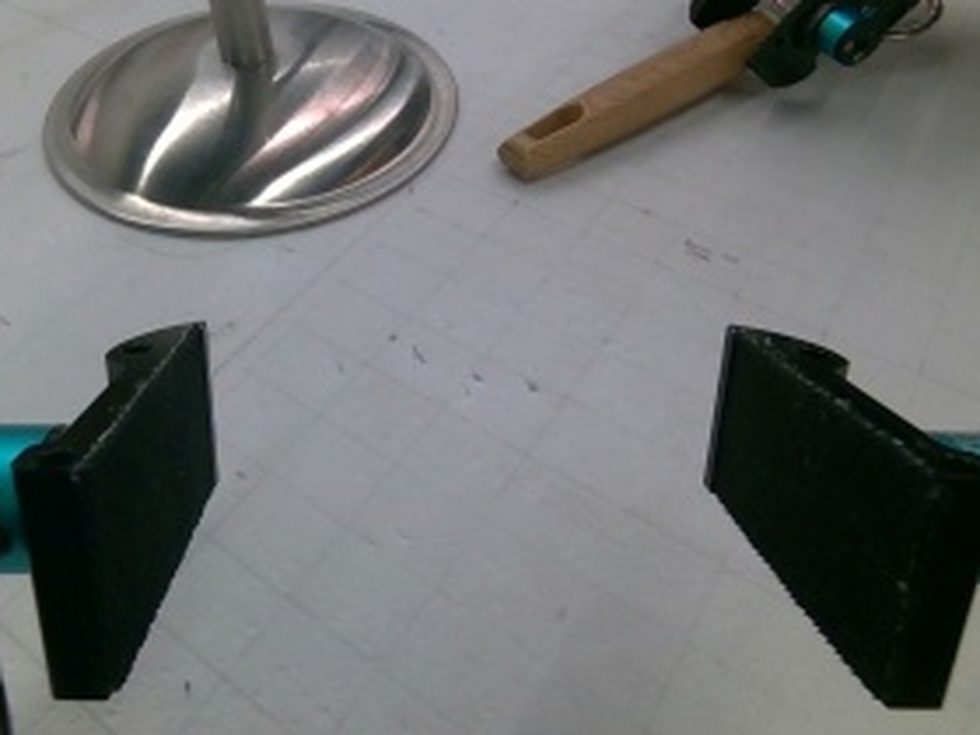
(1) I'm about to grab the light wooden handle near (659, 85). How wide is it (m)?
Solution: Approx. 0.02 m.
